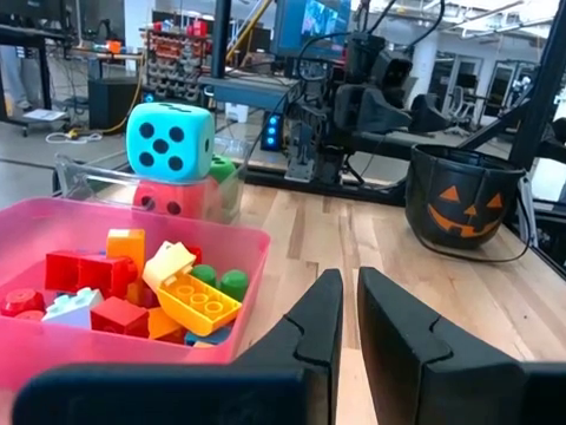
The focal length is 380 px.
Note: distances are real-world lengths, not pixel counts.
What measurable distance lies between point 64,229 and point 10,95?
205.67 inches

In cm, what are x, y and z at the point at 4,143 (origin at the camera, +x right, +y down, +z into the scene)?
(-276.8, -68.7, 404.1)

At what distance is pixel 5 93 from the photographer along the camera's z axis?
450.0 centimetres

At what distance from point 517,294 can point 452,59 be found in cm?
472.1

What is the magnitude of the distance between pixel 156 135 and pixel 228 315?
240 millimetres

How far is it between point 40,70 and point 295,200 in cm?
502.1

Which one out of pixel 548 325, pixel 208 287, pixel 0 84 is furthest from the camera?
pixel 0 84

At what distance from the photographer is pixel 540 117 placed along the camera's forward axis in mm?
651

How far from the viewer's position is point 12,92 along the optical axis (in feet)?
15.106

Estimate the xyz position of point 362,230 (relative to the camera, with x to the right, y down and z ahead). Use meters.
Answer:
(0.130, 0.030, 0.611)

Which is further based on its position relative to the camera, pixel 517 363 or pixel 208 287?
pixel 208 287

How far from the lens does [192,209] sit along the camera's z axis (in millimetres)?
450

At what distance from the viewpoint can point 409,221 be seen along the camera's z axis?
618mm

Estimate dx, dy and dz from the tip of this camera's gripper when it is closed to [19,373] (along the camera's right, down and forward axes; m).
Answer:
(-0.193, 0.086, 0.156)

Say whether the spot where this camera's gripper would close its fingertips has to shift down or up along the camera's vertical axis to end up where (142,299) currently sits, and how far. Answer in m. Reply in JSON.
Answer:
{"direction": "down", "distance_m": 0.056}

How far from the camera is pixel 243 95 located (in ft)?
4.309

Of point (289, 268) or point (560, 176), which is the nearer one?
point (289, 268)

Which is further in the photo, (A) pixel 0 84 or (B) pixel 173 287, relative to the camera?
(A) pixel 0 84

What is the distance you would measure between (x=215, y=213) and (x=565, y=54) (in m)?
0.635

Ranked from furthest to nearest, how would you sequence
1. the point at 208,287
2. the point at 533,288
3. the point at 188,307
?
the point at 533,288, the point at 208,287, the point at 188,307

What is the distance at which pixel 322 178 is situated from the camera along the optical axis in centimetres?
77.5

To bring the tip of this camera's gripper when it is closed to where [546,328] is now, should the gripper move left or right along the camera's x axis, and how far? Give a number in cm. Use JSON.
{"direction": "right", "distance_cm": 27.9}

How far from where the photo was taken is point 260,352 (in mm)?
62

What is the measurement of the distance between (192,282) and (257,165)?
536 mm

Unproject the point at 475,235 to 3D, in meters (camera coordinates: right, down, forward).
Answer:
(0.293, 0.035, 0.555)

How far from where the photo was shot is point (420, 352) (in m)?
0.060

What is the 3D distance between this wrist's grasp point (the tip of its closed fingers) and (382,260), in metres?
0.430
